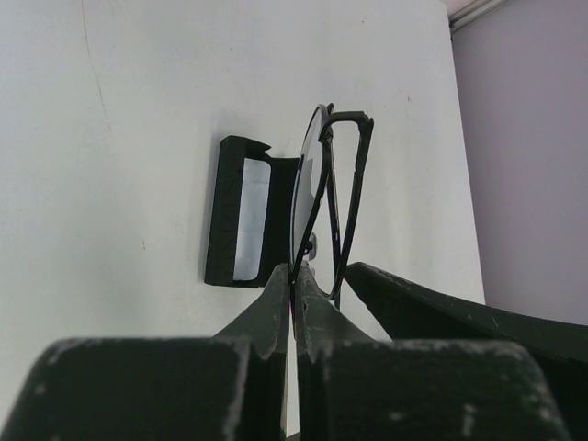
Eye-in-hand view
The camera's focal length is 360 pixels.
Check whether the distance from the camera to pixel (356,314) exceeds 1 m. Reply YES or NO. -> NO
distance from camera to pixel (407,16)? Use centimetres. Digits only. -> 65.4
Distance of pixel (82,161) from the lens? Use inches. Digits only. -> 12.7
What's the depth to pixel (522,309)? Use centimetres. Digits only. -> 71.6
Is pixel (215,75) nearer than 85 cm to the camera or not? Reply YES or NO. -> YES
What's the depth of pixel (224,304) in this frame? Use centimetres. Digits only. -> 39.0
